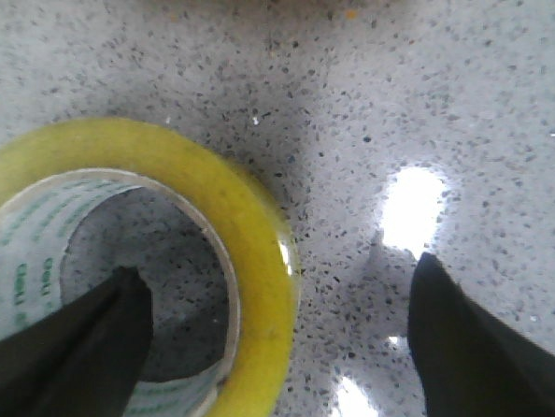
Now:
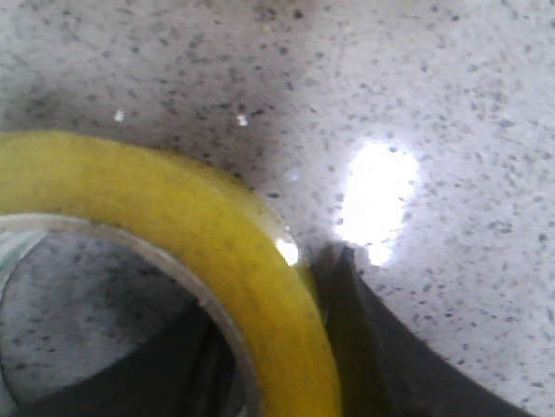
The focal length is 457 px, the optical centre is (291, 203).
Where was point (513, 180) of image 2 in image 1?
[460, 160]
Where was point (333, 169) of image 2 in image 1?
[322, 155]
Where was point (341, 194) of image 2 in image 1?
[329, 173]
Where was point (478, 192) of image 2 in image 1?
[433, 169]
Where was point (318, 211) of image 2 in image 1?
[311, 186]
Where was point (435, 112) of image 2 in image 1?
[398, 111]
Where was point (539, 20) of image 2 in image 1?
[475, 40]
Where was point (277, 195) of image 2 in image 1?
[281, 175]
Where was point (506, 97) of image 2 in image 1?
[452, 98]
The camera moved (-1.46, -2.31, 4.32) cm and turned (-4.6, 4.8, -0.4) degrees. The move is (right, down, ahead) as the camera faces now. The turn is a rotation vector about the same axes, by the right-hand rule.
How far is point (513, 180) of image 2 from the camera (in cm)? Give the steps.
Match in image 1: (460, 160)
Lens distortion: small
Without the rotation = (460, 160) rotated by (4.6, -4.8, 0.4) degrees = (420, 125)
Parallax in x = 420 - 513 = -93 px
Pixels from centre = 420 - 291 = 129 px
Depth = (focal length · move right - pixels from centre · move ahead) / parallax = (457 · (-1.46) - 129 · 4.32) / (-93) = (-667.22 - 557.28) / (-93) = -1224.5 / (-93) = 13.2 cm
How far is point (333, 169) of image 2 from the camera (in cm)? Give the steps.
Match in image 1: (322, 155)
Lens distortion: small
Without the rotation = (322, 155) rotated by (4.6, -4.8, 0.4) degrees = (284, 118)
Parallax in y = 118 - 169 = -51 px
Pixels from centre = 118 - 203 = -85 px
Depth = (focal length · move down - pixels from centre · move ahead) / parallax = (457 · (-2.31) - (-85) · 4.32) / (-51) = (-1055.67 - (-367.2)) / (-51) = -688.47 / (-51) = 13.5 cm
